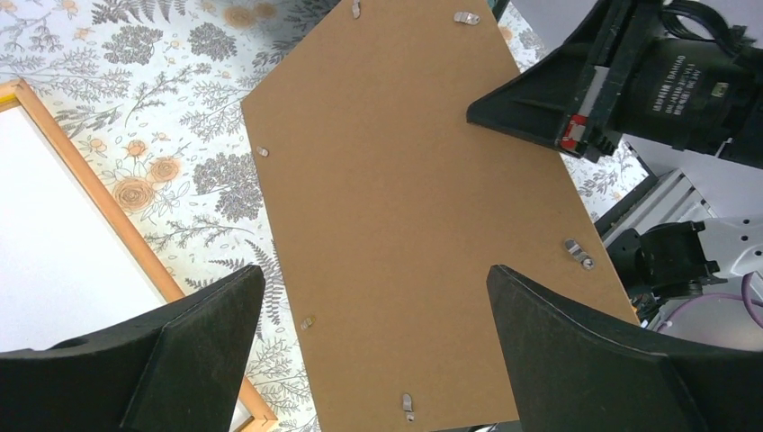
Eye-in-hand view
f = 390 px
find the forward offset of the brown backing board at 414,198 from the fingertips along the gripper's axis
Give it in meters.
about 0.14 m
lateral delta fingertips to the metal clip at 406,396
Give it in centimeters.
right: 2 cm
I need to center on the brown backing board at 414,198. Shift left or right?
right
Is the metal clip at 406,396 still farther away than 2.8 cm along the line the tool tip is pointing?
no
